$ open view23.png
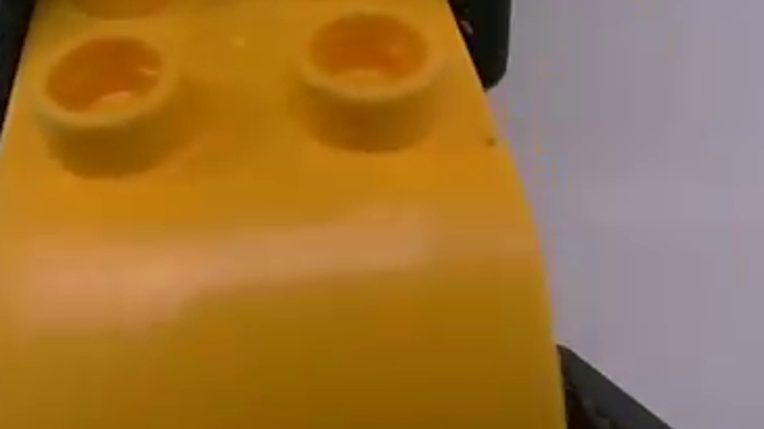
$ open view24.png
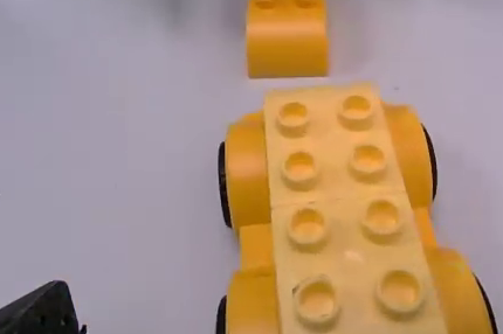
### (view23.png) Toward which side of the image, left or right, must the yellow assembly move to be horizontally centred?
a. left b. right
b. right

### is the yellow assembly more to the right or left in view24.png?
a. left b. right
b. right

